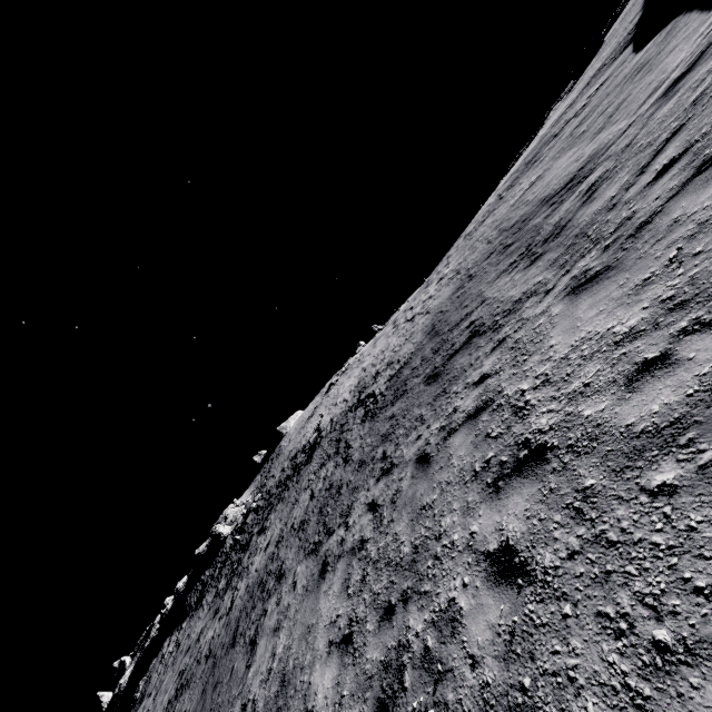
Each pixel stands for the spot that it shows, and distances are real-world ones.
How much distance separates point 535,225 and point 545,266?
423 cm

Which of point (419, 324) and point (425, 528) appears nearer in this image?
point (425, 528)

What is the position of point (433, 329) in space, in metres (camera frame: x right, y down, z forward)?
(3.22, -1.09, 14.84)

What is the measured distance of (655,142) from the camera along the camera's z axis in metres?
6.12

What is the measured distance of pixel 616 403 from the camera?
2.93 metres

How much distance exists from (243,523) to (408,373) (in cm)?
3233

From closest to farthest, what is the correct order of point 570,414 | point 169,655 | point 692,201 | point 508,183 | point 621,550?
1. point 621,550
2. point 570,414
3. point 692,201
4. point 508,183
5. point 169,655

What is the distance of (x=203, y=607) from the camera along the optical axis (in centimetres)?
2820

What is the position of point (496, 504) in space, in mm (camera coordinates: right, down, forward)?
(1462, 1543, 3699)

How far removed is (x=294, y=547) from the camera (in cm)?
1306

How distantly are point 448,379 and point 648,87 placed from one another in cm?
917

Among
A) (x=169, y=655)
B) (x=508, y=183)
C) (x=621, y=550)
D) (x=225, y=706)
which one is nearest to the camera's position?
(x=621, y=550)

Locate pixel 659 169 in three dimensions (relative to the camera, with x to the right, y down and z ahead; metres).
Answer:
(4.51, -2.77, 5.30)

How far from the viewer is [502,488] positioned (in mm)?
3770

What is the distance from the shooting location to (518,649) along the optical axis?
244 centimetres

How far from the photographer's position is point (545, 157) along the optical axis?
1770 centimetres

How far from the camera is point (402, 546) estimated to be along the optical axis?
213 inches

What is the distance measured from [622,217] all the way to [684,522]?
5272 mm

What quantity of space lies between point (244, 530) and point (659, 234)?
127ft

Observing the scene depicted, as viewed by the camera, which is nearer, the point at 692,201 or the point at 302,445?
the point at 692,201

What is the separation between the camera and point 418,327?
17938 millimetres

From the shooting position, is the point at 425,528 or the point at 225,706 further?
the point at 225,706

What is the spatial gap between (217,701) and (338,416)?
52.3 ft
